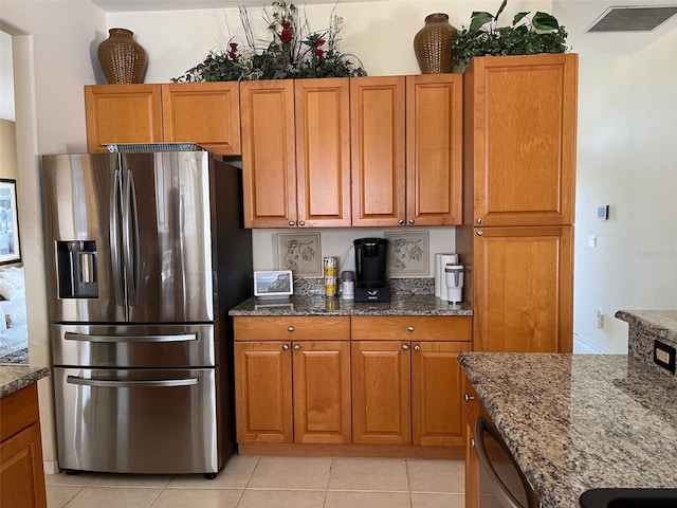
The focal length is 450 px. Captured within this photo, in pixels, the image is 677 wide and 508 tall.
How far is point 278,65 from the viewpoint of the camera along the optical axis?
8.96ft

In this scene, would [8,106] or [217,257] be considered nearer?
[217,257]

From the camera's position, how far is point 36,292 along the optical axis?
247 centimetres

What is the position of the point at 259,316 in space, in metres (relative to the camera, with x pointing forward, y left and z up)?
(2.58, 0.45, -0.36)

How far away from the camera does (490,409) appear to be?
1.13m

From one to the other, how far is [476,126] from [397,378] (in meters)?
1.47

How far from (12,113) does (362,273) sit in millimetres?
5205

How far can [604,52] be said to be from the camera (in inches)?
151

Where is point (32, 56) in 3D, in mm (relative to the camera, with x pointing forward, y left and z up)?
(2416, 1650, 1063)

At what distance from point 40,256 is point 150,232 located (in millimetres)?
664

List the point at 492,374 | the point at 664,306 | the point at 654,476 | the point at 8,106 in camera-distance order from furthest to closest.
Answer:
the point at 8,106
the point at 664,306
the point at 492,374
the point at 654,476

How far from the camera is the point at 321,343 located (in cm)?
257

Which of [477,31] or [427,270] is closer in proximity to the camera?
[477,31]

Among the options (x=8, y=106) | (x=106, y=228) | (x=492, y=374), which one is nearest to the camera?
(x=492, y=374)

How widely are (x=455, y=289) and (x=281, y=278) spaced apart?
1111 millimetres

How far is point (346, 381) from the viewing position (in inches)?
102

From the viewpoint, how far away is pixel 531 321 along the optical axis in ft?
8.15

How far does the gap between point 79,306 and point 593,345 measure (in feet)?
15.1

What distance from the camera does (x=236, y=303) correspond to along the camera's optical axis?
2760mm

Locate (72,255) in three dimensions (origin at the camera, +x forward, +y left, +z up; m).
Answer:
(2.42, 1.44, -0.01)

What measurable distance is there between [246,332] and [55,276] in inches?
41.9

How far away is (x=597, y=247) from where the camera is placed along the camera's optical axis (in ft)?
14.9

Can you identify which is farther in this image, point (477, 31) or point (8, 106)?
point (8, 106)
